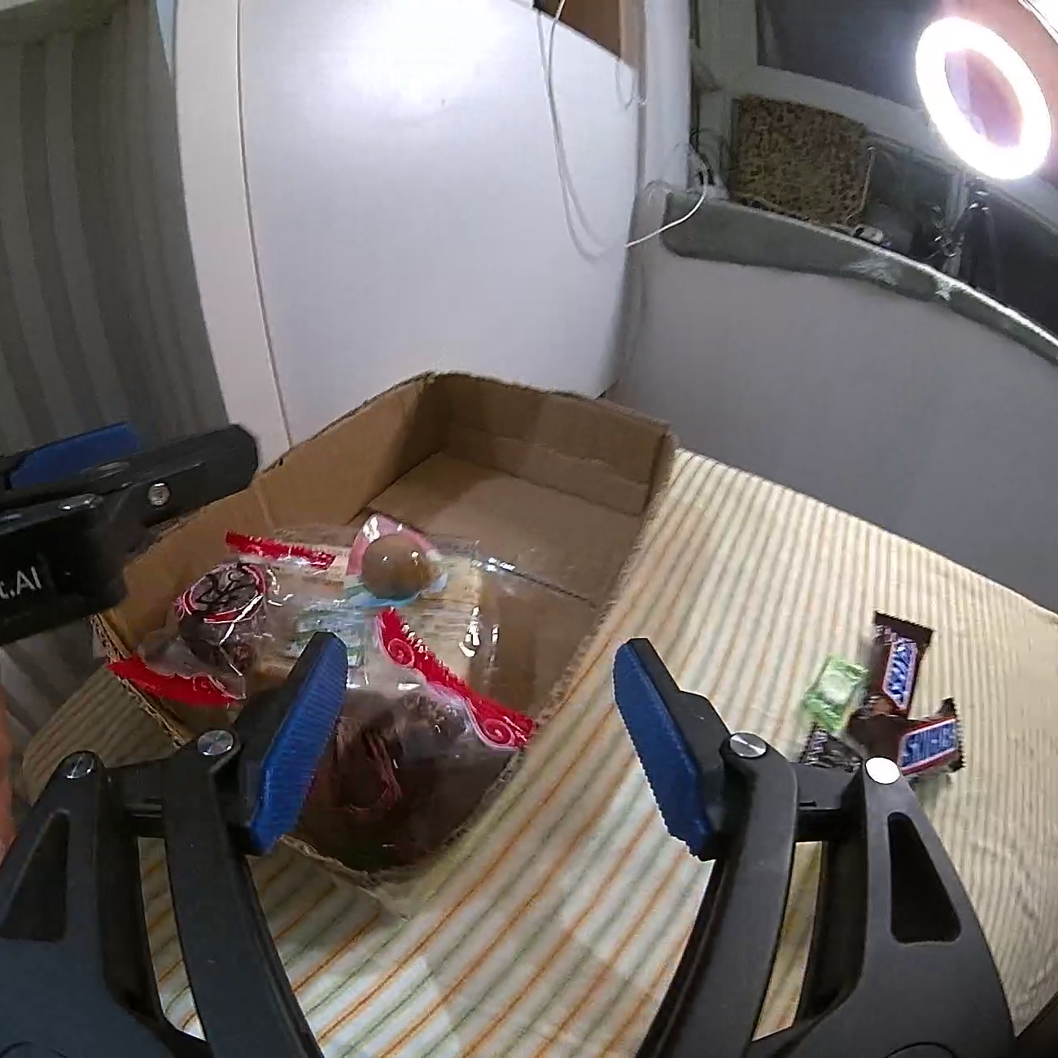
(1) To get to the beige striped bed cover at [548, 942], does the cardboard box at [553, 479] need to travel up or down in the frame?
a) up
b) down
Solution: b)
(2) With the beige striped bed cover at [548, 942] as the destination, does the cardboard box at [553, 479] travel closer to the camera or farther from the camera?
a) closer
b) farther
Solution: a)
(3) In terms of distance from the camera, is the brown ball-shaped sweet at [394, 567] closer or farther than the beige striped bed cover at [548, 942]?
a) farther
b) closer
Solution: a)
(4) Is the width of the brown ball-shaped sweet under 10 mm?
a) No
b) Yes
Solution: a)
(5) Seen from the wrist camera, is moving the beige striped bed cover at [548, 942] toward the green packet a move to the right or to the left?
a) right
b) left
Solution: a)
(6) in the image, relative to the brown ball-shaped sweet, is the cardboard box at [553, 479] left or right?
a) right
b) left
Solution: a)
(7) Seen from the camera, does the beige striped bed cover at [548, 942] have to move closer or farther to get over to the green packet?
a) farther
b) closer
Solution: a)
(8) In the frame, which way do you look from the beige striped bed cover at [548, 942] to find the brown ball-shaped sweet: down or up?
a) down
b) up
Solution: b)
